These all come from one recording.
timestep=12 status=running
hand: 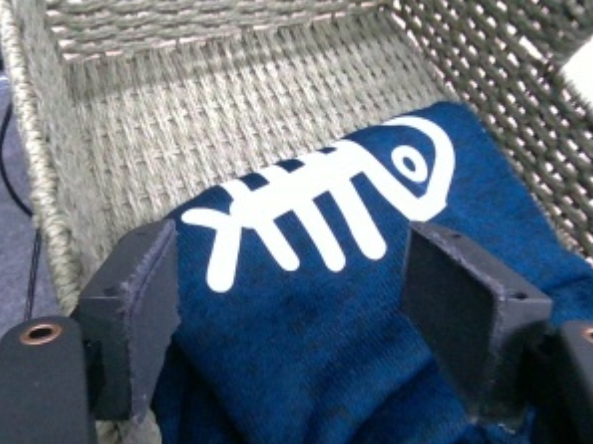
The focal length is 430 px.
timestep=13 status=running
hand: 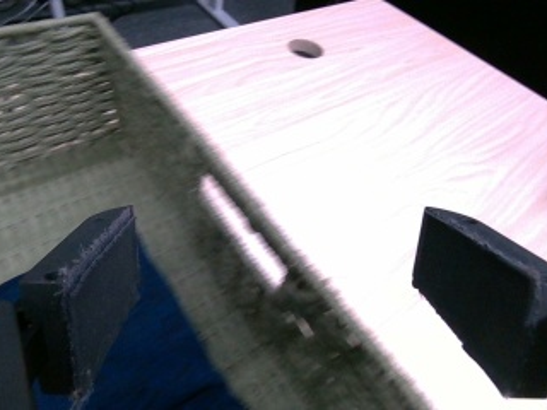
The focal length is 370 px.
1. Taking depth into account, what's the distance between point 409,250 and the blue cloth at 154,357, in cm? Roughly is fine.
around 23 cm
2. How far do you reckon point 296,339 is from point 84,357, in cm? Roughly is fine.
around 15 cm
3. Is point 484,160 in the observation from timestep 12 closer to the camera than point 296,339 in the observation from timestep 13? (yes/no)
no
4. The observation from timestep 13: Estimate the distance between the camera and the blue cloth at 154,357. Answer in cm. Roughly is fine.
around 23 cm
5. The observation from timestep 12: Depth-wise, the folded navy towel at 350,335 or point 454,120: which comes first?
the folded navy towel at 350,335
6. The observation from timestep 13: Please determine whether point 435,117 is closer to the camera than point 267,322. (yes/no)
no
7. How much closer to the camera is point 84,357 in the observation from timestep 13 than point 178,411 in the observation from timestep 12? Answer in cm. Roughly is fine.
11 cm
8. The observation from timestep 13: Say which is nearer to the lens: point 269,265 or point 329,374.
point 329,374
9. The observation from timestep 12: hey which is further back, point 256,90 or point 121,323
point 256,90
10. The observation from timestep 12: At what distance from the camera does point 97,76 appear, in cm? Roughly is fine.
around 28 cm
